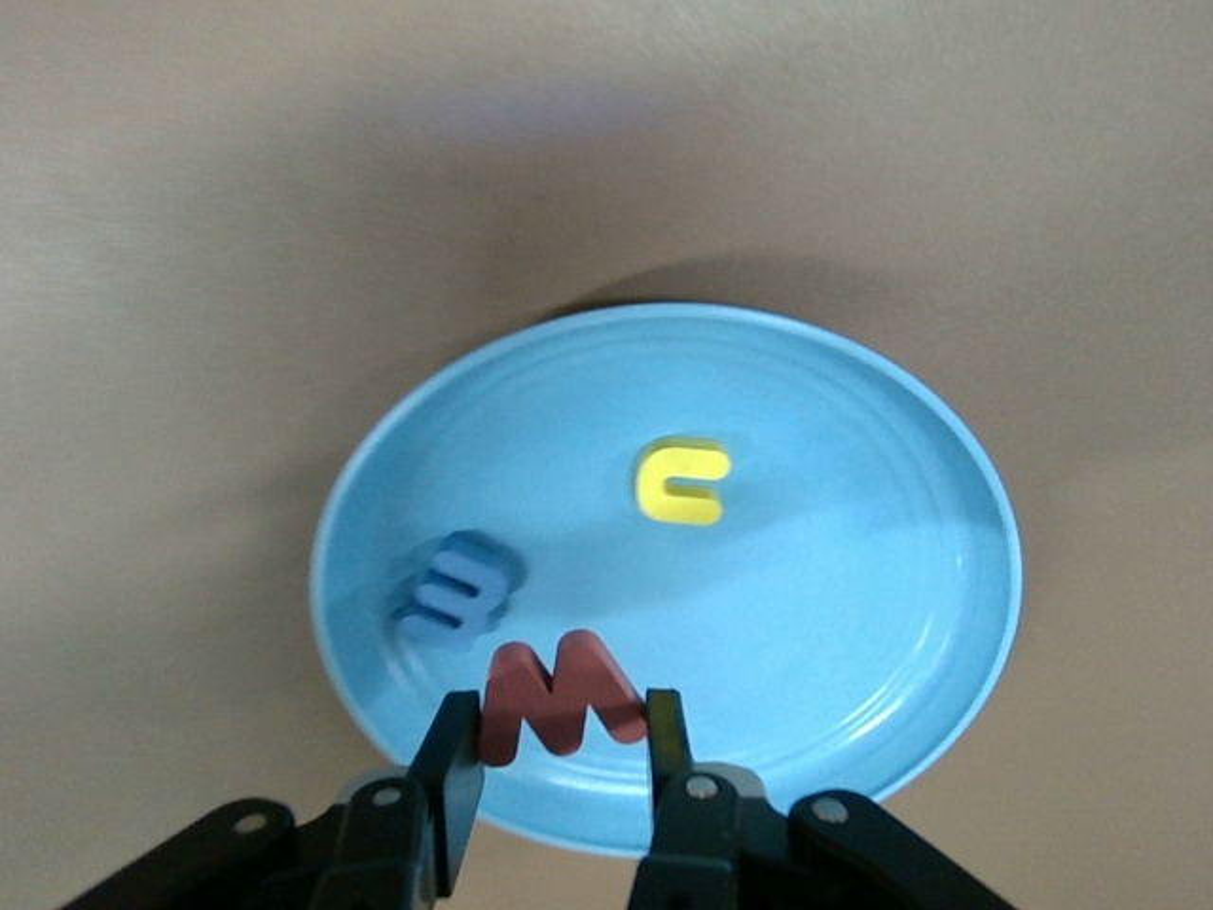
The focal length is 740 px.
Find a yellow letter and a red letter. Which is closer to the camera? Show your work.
Yellow letter: at (654, 484), depth ≈ 20.2 cm
Red letter: at (556, 694), depth ≈ 14.5 cm
Compare the depths: 14.5 < 20.2
Answer: red letter
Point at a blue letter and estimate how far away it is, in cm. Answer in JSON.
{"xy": [457, 582], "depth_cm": 22.3}
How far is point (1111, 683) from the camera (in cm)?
24.5
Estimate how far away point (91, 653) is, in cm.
25.0
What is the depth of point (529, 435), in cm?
20.3
